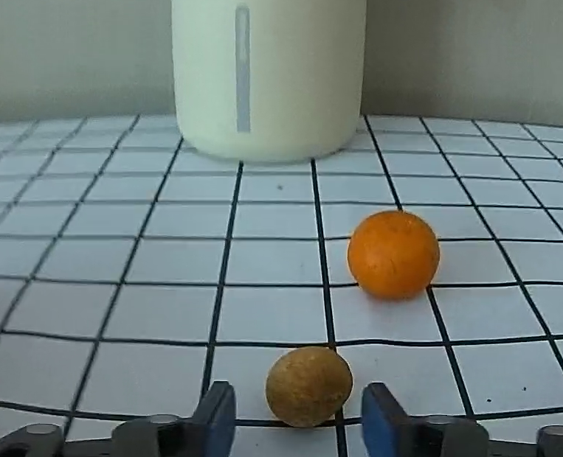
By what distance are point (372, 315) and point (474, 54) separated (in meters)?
0.324

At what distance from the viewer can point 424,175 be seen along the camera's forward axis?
1.142 ft

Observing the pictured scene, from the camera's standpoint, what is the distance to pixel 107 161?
1.203 ft

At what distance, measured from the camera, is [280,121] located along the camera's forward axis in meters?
0.340

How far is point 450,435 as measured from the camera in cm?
8.9

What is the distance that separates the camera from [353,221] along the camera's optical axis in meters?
0.295

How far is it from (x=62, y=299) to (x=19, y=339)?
0.099ft

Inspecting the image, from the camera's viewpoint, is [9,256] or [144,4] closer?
[9,256]

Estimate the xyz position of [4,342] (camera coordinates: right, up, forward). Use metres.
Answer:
(-0.117, -0.046, 0.208)

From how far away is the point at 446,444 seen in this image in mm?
86

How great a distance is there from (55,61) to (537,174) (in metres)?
0.415

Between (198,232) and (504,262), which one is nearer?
(504,262)

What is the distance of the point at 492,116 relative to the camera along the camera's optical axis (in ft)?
1.569

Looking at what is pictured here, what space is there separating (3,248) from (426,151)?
285 mm

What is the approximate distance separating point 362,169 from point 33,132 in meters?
0.274

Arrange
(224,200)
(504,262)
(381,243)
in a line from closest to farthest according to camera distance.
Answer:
(381,243) < (504,262) < (224,200)

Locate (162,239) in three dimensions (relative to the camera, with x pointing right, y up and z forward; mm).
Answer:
(-61, -5, 279)

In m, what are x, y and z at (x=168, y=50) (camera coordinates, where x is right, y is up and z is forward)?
(-0.098, 0.155, 0.455)

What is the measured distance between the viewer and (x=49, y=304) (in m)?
0.230

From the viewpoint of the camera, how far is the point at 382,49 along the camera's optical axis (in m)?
0.452

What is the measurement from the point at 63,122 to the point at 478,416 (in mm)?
400

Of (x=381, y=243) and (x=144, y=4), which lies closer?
(x=381, y=243)

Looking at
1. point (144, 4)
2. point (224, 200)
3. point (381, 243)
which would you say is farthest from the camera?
point (144, 4)
